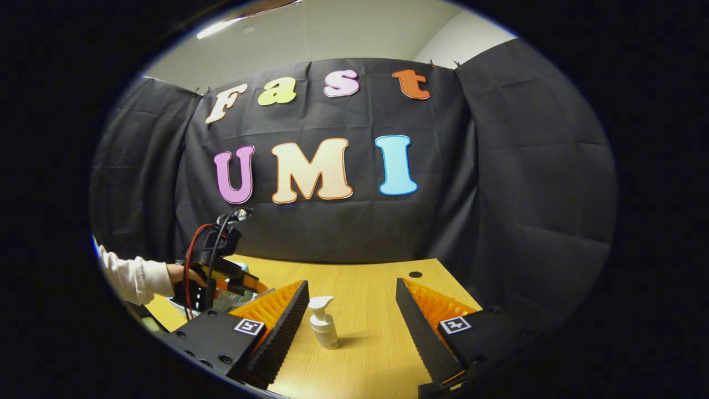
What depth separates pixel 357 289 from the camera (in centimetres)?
60.2

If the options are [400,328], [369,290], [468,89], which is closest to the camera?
[400,328]

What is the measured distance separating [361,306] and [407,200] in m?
0.529

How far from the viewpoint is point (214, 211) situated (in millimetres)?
798

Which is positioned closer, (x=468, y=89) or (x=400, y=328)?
(x=400, y=328)

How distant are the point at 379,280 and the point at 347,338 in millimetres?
342

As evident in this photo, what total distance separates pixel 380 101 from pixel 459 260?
106.0 cm

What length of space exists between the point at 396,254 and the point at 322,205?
439 millimetres

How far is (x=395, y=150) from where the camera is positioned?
30.65 inches

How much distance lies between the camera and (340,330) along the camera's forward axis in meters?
0.380

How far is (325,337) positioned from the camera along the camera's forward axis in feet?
0.883

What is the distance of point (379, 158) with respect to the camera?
783mm

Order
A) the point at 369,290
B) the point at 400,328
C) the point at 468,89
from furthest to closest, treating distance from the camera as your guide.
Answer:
1. the point at 468,89
2. the point at 369,290
3. the point at 400,328

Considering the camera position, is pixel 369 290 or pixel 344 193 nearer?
pixel 369 290

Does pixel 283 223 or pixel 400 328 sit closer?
pixel 400 328

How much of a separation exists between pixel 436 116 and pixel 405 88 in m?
0.273

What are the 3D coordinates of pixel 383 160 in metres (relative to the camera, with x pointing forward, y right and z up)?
(0.781, 0.128, 0.225)

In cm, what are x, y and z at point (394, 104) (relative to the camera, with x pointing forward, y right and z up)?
(80.1, 20.7, 60.8)

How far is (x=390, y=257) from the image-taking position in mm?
816

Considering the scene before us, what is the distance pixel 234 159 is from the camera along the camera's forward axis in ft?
2.516

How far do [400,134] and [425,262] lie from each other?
2.343 feet

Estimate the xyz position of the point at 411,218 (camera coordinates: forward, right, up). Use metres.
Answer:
(0.778, 0.253, -0.072)

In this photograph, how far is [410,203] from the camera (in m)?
0.771
